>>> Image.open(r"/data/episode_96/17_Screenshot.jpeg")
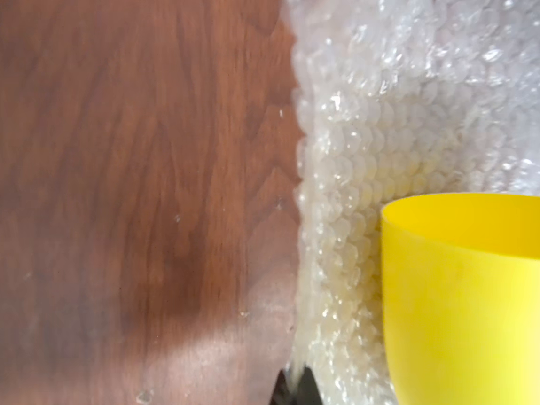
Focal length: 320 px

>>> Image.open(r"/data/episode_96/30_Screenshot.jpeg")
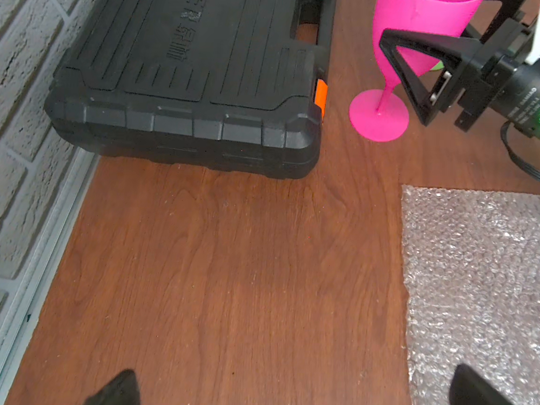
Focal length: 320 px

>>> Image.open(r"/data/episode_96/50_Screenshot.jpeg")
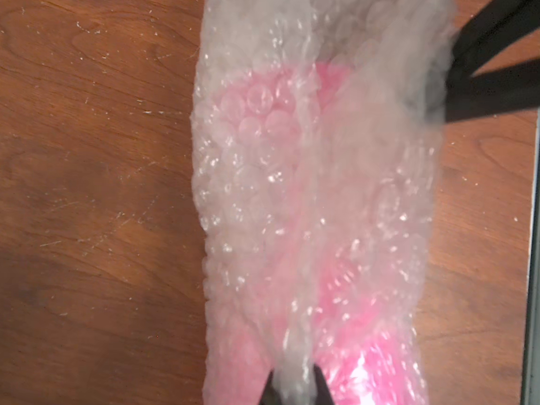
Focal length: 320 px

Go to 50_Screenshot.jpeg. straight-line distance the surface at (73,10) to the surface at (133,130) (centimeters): 9.0
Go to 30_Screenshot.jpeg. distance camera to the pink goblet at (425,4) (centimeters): 23.3
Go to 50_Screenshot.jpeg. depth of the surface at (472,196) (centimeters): 20.2
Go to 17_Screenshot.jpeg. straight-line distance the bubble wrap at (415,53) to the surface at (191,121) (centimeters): 8.2
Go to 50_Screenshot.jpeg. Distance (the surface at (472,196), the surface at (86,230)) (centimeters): 24.0
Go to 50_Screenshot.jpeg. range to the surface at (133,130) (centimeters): 20.0
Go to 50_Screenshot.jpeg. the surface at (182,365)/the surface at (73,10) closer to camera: surface at (182,365)
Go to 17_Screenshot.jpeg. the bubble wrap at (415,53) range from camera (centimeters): 10.7
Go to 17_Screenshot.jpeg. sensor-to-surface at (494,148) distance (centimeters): 12.0
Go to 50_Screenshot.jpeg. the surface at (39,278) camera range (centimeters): 17.9
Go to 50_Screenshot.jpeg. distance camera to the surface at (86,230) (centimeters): 18.6
